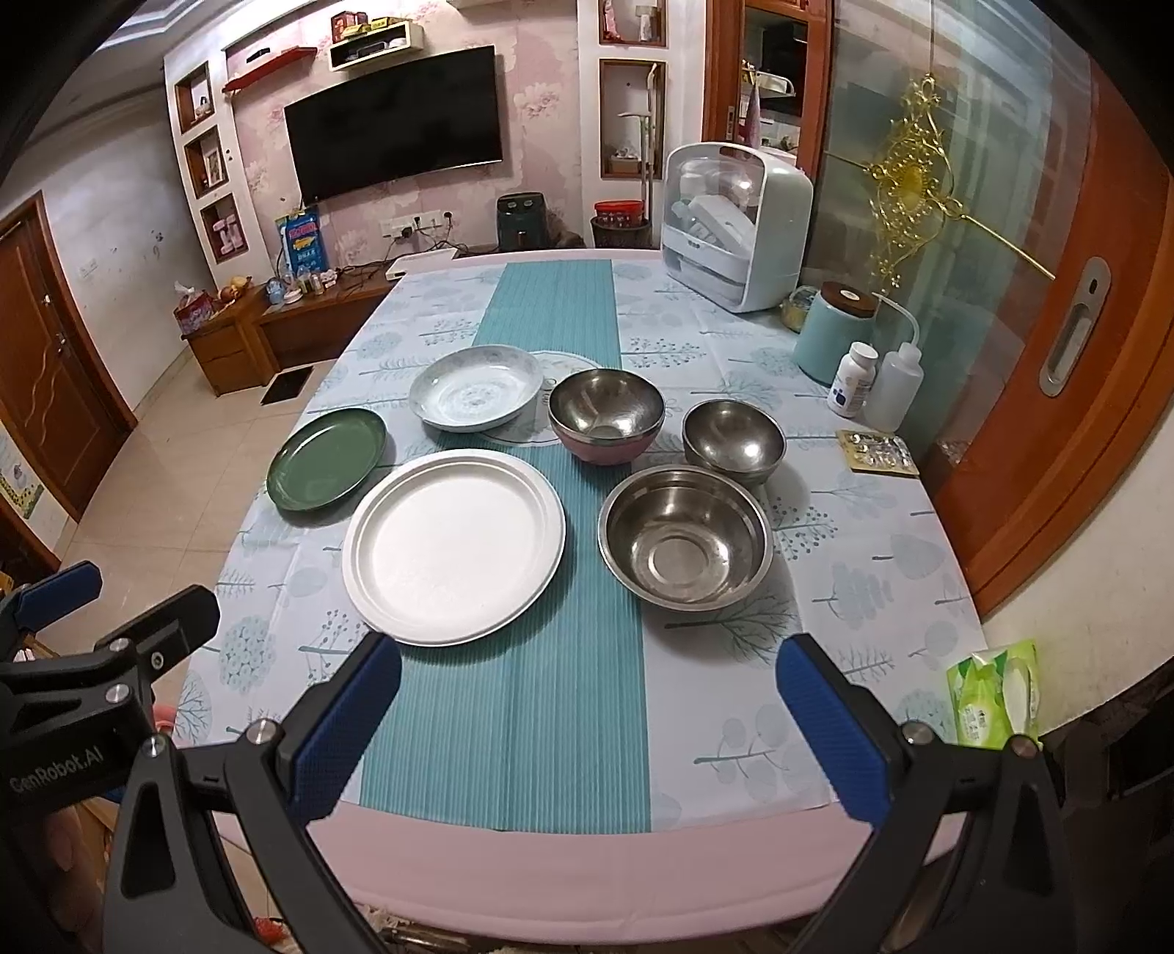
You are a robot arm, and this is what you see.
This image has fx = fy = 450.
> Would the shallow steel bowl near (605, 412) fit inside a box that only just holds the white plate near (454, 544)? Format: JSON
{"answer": "yes"}
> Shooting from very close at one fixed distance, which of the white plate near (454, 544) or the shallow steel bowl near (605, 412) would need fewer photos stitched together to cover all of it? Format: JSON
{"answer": "the shallow steel bowl"}
